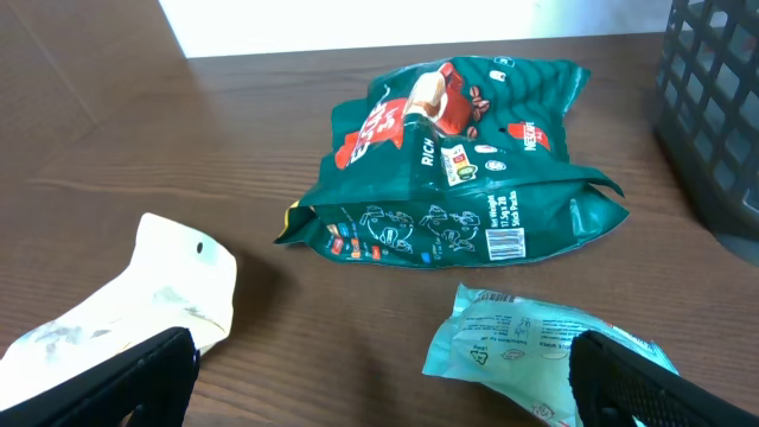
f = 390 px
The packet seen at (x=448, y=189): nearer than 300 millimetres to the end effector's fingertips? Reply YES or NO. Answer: YES
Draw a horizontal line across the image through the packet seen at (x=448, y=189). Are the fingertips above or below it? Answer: below
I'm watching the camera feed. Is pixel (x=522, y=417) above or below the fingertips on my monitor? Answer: below
